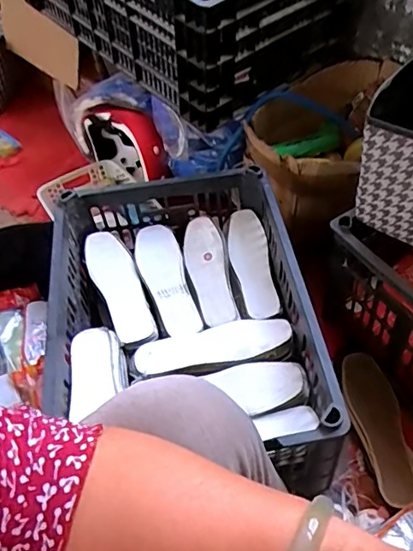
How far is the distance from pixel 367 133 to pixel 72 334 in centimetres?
48.7

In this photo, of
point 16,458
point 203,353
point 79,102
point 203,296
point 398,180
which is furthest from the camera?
point 79,102

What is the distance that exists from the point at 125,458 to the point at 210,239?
59.1 centimetres

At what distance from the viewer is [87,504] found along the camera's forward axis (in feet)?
0.962

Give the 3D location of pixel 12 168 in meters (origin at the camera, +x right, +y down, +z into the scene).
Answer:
(-0.512, -0.284, 1.431)

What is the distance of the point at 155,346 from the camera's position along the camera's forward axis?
2.496 ft

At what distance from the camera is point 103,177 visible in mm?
1241

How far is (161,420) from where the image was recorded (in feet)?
1.201

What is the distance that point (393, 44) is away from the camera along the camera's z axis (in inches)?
39.99

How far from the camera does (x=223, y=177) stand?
2.869ft

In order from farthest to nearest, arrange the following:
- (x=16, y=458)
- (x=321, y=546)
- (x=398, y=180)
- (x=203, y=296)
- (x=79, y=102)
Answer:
1. (x=79, y=102)
2. (x=203, y=296)
3. (x=398, y=180)
4. (x=16, y=458)
5. (x=321, y=546)

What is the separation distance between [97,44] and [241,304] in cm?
61.0

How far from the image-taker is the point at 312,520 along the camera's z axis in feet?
0.926

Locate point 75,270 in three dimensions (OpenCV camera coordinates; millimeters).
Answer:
(-209, -6, 852)

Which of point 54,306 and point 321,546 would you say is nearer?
point 321,546

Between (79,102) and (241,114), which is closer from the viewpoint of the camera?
(241,114)

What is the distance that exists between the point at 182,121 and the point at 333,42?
342mm

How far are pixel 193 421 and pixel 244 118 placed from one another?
0.703 metres

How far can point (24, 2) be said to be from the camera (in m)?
1.274

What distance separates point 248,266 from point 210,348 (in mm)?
177

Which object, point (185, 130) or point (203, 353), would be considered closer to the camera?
point (203, 353)

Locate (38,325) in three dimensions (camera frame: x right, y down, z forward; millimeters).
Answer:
(-311, 95, 990)

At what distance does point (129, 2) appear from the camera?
2.875 ft
